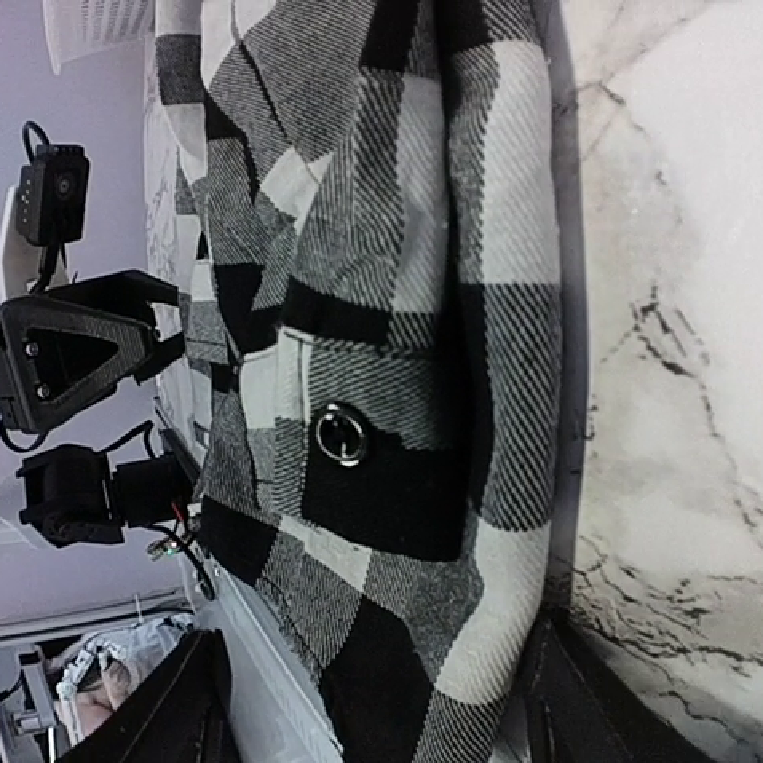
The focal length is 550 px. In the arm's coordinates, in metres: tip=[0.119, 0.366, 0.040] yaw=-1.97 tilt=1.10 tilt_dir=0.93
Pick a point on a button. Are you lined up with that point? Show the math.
Button: at (340, 434)
Spot straight below the gripper: (430, 635)
Offset right in the image ≈ -0.017 m
Offset up in the image ≈ 0.038 m
Image right, in the arm's axes = (cos(yaw), sin(yaw)) = (cos(-1.97), sin(-1.97)) = (-0.389, -0.921)
Image up, in the arm's axes = (-sin(yaw), cos(yaw)) = (0.921, -0.389)
Move = offset right * image right + offset up * image up = -0.017 * (-0.389, -0.921) + 0.038 * (0.921, -0.389) = (0.042, 0.001) m
Target = tip + move = (0.119, 0.366) + (0.042, 0.001) = (0.161, 0.367) m
Distance to move = sqrt(0.042^2 + 0.001^2) = 0.042 m
Lined up (within 0.02 m)? 0.042 >= 0.02, so no
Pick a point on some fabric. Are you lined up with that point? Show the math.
Fabric: at (366, 206)
Spot straight below the gripper: (430, 635)
Offset right in the image ≈ -0.006 m
Offset up in the image ≈ 0.079 m
Image right, in the arm's axes = (cos(yaw), sin(yaw)) = (cos(-1.97), sin(-1.97)) = (-0.389, -0.921)
Image up, in the arm's axes = (-sin(yaw), cos(yaw)) = (0.921, -0.389)
Move = offset right * image right + offset up * image up = -0.006 * (-0.389, -0.921) + 0.079 * (0.921, -0.389) = (0.075, -0.025) m
Target = tip + move = (0.119, 0.366) + (0.075, -0.025) = (0.194, 0.341) m
Distance to move = sqrt(0.075^2 + (-0.025)^2) = 0.079 m
Lined up (within 0.02 m)? 0.079 >= 0.02, so no
